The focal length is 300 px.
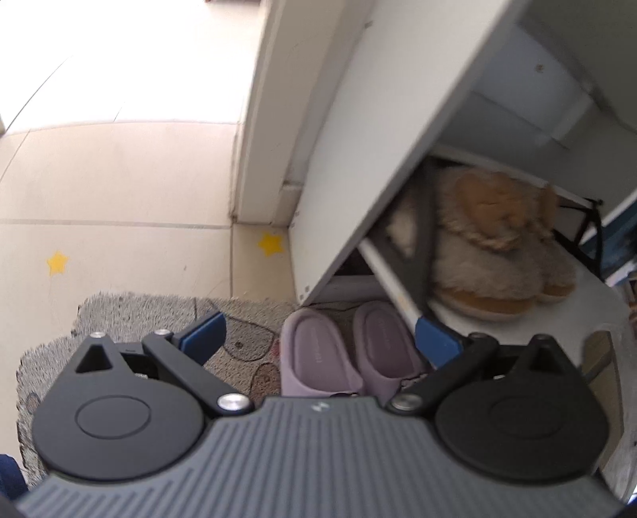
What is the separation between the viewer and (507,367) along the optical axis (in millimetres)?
81

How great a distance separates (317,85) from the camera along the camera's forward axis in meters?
0.30

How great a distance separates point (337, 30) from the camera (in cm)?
23.9

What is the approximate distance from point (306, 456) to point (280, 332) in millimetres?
374

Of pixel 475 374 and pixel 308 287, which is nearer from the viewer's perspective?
pixel 475 374

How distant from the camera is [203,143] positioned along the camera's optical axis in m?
0.55

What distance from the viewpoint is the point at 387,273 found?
23.8cm

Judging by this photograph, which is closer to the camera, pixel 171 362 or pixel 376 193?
pixel 171 362

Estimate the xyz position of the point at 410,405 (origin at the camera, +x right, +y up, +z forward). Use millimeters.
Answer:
(21, -38, 60)

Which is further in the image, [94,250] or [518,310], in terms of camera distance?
[94,250]

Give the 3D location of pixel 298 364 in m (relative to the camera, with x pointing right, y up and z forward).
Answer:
(-0.030, -0.154, 0.360)

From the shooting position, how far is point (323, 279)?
0.35m

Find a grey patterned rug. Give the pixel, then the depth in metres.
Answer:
(139, 319), 0.347 metres

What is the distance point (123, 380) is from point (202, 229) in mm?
424

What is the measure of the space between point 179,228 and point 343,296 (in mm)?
285

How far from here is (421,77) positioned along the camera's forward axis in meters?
0.17

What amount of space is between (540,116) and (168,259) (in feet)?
2.07

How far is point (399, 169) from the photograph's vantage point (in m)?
0.20
